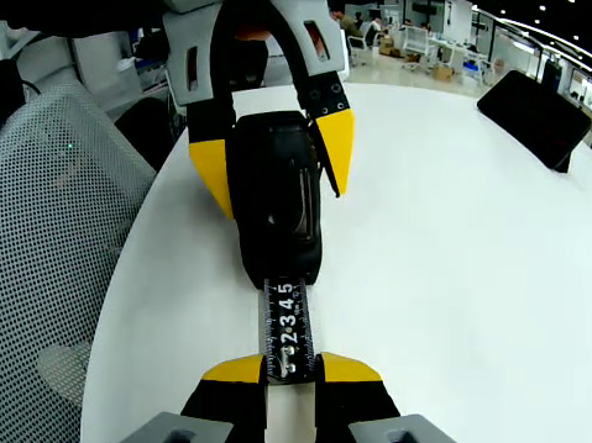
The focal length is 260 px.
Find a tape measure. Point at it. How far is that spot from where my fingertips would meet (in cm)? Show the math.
Where the fingertips would meet: pixel (299, 345), depth: about 12.5 cm
Tape measure: pixel (287, 325), depth: about 12.8 cm
Ahead = object depth - fingertip depth = 12.8 - 12.5 = 0.3 cm
Right of the fingertips: about -0.6 cm
Down from the fingertips: about -1.1 cm
Straight-line distance = sqrt(ahead^2 + right^2 + down^2) = sqrt(0.3^2 + (-0.6)^2 + (-1.1)^2) = 1.3 cm
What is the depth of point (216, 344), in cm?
13.3
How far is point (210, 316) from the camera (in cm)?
14.6
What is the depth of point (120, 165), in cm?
24.3
